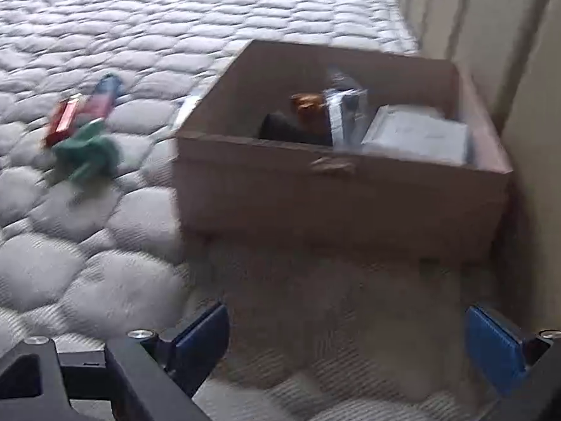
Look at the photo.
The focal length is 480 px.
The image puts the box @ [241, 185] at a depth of 27.6 cm.
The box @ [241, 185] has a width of 19.9 cm.
